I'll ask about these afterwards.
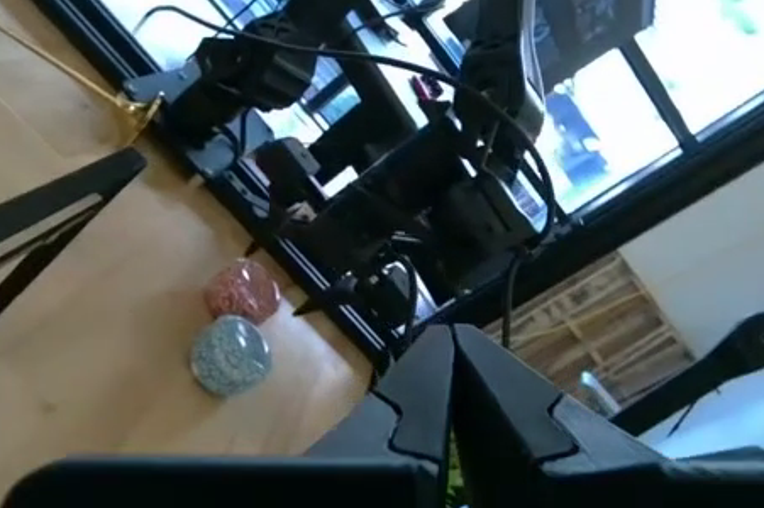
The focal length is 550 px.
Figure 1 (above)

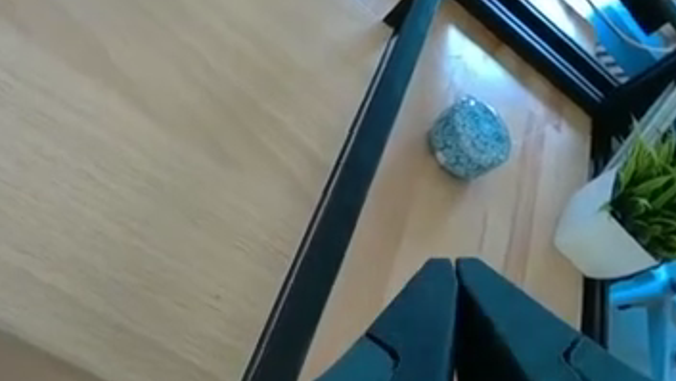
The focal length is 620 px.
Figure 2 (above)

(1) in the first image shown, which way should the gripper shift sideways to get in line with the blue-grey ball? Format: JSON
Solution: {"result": "left"}
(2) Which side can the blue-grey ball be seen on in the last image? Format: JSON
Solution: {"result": "right"}
